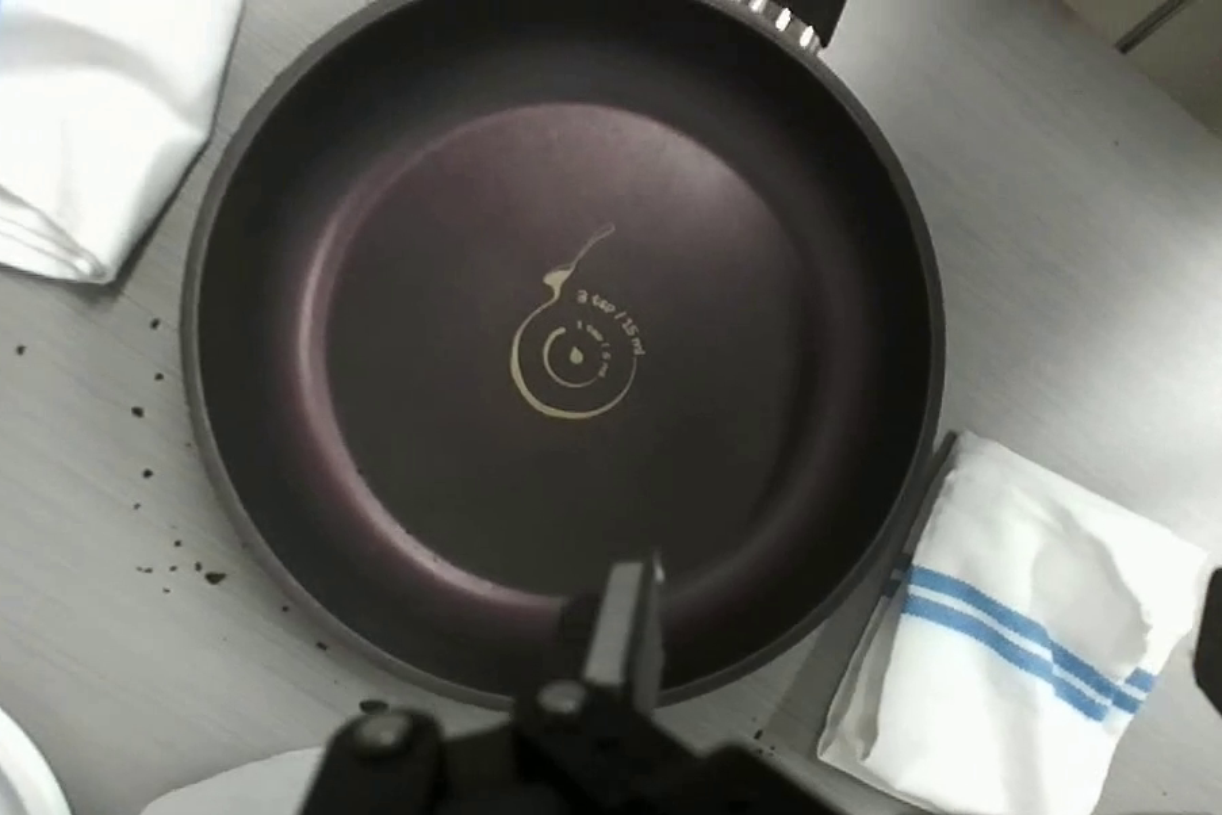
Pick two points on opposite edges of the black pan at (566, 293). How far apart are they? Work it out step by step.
True size ≈ 31.7 cm
Edges: (186, 351), (942, 351)
Size in the image = 942 − 186 = 756 px
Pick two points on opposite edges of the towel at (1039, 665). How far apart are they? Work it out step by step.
True size ≈ 14.7 cm
Edges: (888, 592), (1137, 712)
Size in the image = √((1137 − 888)² + (712 − 592)²) = 276 px
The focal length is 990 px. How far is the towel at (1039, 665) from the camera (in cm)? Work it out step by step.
Distance = focal length × true size / size in the image = 990 × 14.7 / 276 = 52.7 cm
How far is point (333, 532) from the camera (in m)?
0.431
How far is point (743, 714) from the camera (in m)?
0.494
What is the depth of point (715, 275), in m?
0.478
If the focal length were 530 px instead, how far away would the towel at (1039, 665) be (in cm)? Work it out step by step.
Distance = focal length × true size / size in the image = 530 × 14.7 / 276 = 28.2 cm
